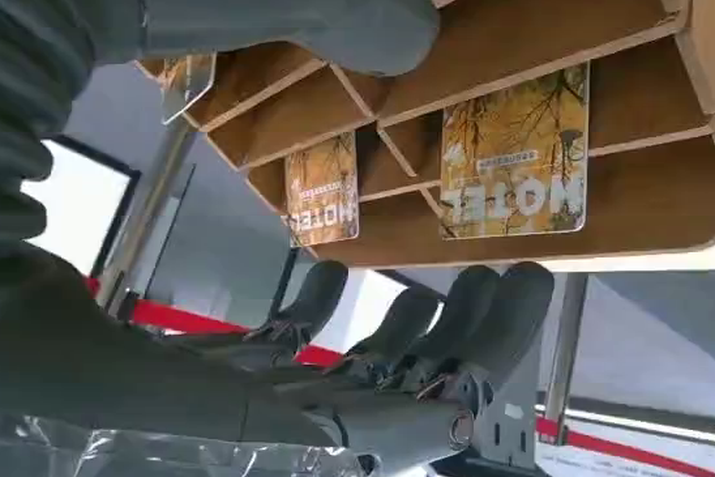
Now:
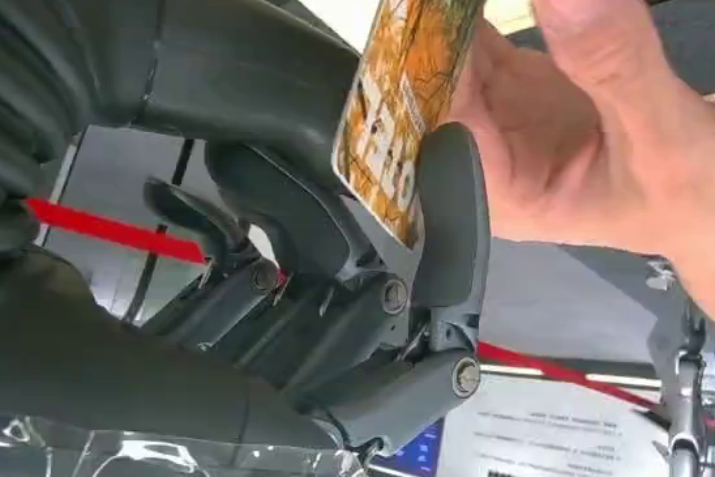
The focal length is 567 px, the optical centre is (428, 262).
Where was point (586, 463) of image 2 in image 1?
out of view
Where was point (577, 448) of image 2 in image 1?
out of view
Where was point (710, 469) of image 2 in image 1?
out of view
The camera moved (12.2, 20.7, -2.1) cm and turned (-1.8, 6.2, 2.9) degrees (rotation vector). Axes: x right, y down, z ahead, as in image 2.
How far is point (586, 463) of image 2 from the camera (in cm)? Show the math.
Match in image 1: out of view, so can't triangulate
Depth ≈ 671.3 cm
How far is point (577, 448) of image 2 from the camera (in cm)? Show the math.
Match in image 1: out of view, so can't triangulate
Depth ≈ 683.5 cm
